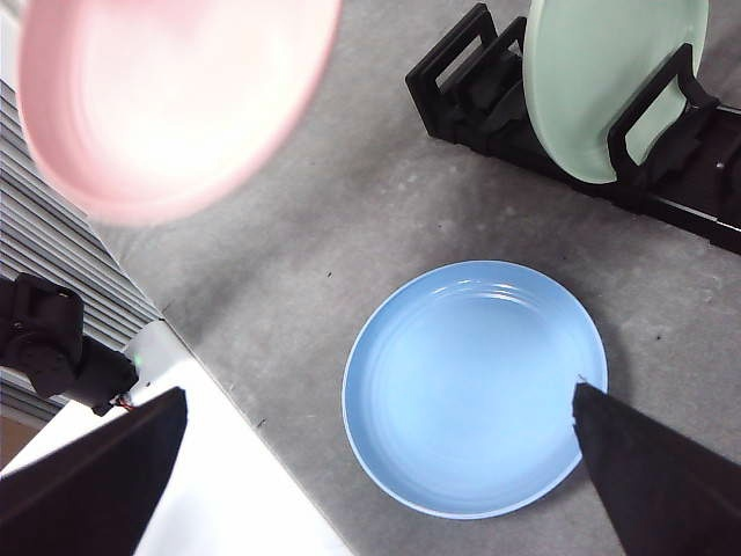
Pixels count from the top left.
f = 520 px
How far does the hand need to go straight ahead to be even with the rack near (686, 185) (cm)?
~30.4 centimetres
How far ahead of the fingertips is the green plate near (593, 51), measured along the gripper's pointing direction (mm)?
~315 millimetres
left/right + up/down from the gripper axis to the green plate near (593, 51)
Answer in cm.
15.7 centimetres right and 8.7 centimetres up
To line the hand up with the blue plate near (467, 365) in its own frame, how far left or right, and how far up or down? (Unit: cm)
6.8 centimetres right and 14.1 centimetres down
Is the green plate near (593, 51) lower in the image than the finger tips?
Nope
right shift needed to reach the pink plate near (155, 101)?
Nope
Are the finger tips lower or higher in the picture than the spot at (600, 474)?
Higher
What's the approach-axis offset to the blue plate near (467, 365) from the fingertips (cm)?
~25.1 centimetres
